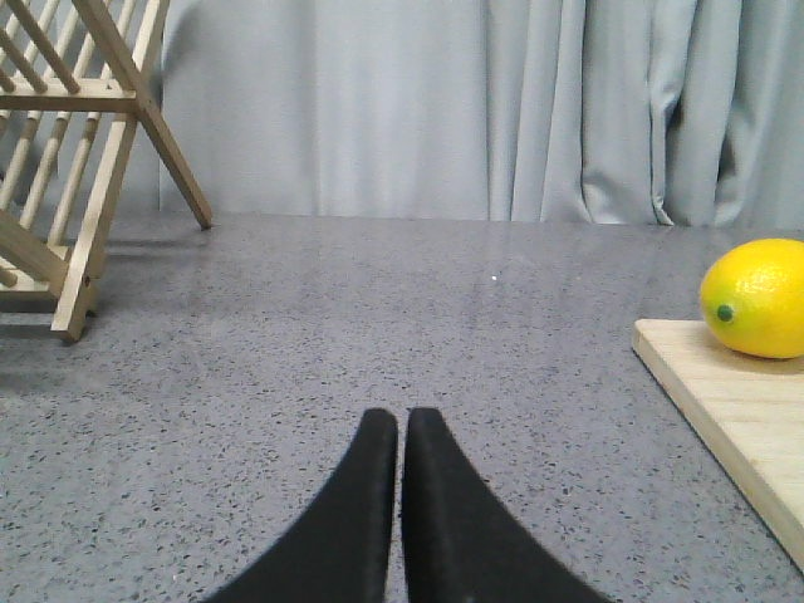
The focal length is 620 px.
The lemon sits two hundred sixty-nine millimetres from the gripper's fingertips.
